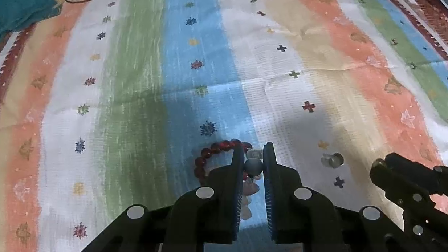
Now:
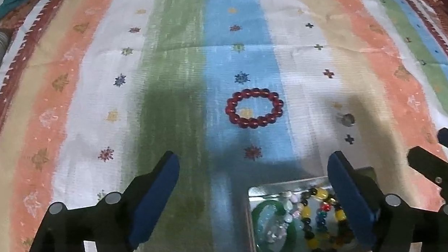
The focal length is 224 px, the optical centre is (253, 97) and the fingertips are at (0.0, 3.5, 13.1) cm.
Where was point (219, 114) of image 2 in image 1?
[188, 177]
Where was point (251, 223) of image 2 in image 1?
out of view
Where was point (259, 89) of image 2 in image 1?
[228, 141]
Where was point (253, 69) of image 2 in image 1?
[221, 116]
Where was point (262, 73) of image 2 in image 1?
[231, 119]
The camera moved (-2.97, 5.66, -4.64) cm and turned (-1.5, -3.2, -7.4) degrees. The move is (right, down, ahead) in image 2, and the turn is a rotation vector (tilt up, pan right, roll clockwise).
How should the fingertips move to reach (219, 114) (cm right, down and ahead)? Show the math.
Same point in image 1: (188, 177)
Lens distortion: too large to triangulate
Depth by eye ≈ 29.7 cm
Right of the camera = (x - centre x) · depth / focal length = (219 - 253) · 29.7 / 224 = -4.5 cm
Down from the camera = (y - centre y) · depth / focal length = (114 - 97) · 29.7 / 224 = 2.3 cm
Offset = (right, down, depth) - fingertips = (-4.5, 2.3, 29.7) - (0.0, 3.5, 13.1) = (-4.5, -1.2, 16.6) cm
Between the fingers? no
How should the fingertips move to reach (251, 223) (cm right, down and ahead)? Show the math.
Same point in image 1: out of view, so can't triangulate
Depth by eye ≈ 16.7 cm
Right of the camera ≈ -0.1 cm
Down from the camera ≈ 10.7 cm
Offset = (right, down, depth) - fingertips = (-0.1, 10.7, 16.7) - (0.0, 3.5, 13.1) = (-0.1, 7.2, 3.6) cm
Between the fingers? no
